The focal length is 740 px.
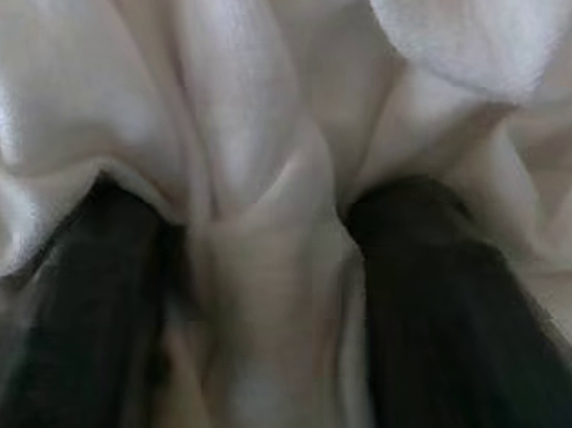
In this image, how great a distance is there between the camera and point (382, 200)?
0.087 metres

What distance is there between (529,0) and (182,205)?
0.134 ft

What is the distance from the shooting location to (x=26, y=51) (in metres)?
0.072

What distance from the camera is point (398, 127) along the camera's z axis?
0.281 feet

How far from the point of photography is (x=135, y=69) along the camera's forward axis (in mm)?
69

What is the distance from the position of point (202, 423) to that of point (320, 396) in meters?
0.015

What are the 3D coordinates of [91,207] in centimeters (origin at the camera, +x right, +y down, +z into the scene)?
(-2.1, -0.1, 7.7)

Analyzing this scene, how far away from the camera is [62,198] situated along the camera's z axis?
75 millimetres

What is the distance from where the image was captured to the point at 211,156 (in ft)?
0.260

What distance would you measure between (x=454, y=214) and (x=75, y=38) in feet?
0.139

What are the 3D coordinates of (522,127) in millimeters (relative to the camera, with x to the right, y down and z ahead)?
(26, -10, 87)

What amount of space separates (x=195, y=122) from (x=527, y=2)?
0.034 metres

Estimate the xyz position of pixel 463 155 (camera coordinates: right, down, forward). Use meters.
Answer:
(0.020, -0.007, 0.087)

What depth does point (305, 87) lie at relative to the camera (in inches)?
3.15

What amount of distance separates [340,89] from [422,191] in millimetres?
14

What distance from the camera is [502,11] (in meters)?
0.072

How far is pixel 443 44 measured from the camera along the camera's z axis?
0.073 metres

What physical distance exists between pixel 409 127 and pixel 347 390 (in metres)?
0.030
